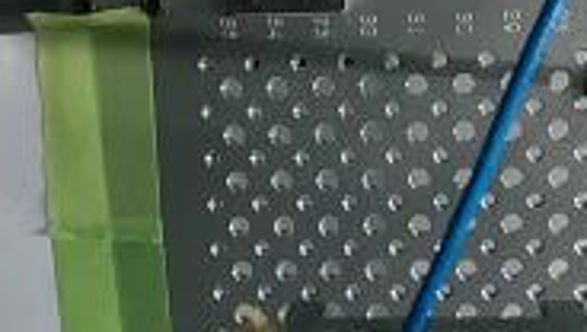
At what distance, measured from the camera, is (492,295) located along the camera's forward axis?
41.1 centimetres

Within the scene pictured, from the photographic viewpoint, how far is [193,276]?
0.435 meters

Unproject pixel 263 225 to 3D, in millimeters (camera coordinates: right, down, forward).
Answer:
(-13, 26, 426)

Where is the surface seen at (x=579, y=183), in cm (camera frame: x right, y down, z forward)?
(12.0, 0.7, 39.5)

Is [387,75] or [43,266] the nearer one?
[387,75]

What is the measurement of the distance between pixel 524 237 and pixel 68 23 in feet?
0.706

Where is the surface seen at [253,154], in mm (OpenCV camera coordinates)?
(-17, -5, 425)

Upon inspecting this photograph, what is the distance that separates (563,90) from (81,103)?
0.208 meters

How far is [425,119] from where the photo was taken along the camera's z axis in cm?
40.6

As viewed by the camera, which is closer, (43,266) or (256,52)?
(256,52)

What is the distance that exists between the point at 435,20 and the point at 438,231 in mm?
89

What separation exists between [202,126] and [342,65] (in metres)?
0.067

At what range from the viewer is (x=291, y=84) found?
417 mm

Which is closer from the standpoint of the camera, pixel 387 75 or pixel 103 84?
pixel 387 75

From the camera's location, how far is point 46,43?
437 millimetres

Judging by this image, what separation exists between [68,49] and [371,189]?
143 millimetres

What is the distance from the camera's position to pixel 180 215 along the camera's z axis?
1.421 ft

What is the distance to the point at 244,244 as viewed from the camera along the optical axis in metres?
0.428

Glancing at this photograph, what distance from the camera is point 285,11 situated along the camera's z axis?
0.409 metres

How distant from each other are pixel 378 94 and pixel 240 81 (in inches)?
2.33

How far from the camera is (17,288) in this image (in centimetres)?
45.3
